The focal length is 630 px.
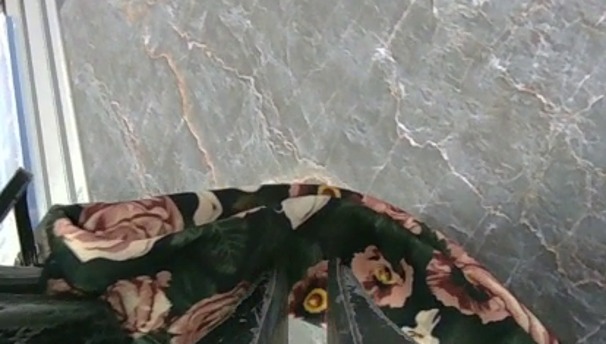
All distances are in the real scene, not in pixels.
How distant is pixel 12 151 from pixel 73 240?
33.1cm

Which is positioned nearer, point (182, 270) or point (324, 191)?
point (182, 270)

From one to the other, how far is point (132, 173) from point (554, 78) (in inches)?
7.89

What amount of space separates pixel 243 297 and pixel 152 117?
0.175m

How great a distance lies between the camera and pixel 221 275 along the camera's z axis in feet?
0.424

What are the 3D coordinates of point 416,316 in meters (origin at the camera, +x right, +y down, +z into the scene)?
(0.026, 0.033, 0.143)

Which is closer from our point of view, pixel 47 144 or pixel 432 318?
pixel 432 318

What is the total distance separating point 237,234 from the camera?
0.132 m

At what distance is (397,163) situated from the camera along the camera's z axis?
0.177 meters

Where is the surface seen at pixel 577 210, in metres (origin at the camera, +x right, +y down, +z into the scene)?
(0.060, 0.008, 0.137)

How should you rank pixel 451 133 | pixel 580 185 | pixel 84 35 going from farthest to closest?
1. pixel 84 35
2. pixel 451 133
3. pixel 580 185

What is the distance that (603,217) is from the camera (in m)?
0.133

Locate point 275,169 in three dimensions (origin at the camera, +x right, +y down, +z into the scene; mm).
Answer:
(-9, -1, 216)

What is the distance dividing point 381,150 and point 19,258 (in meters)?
0.257

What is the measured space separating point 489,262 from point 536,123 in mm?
35

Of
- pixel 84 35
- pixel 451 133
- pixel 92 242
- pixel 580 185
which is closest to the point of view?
pixel 92 242

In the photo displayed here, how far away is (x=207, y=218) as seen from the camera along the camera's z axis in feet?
0.418

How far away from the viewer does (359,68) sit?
19.3 cm

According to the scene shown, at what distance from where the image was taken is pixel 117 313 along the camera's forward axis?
11.5 centimetres

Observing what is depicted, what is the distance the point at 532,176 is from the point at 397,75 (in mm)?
52

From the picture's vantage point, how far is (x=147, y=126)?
0.288 meters

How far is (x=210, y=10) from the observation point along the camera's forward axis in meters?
0.259
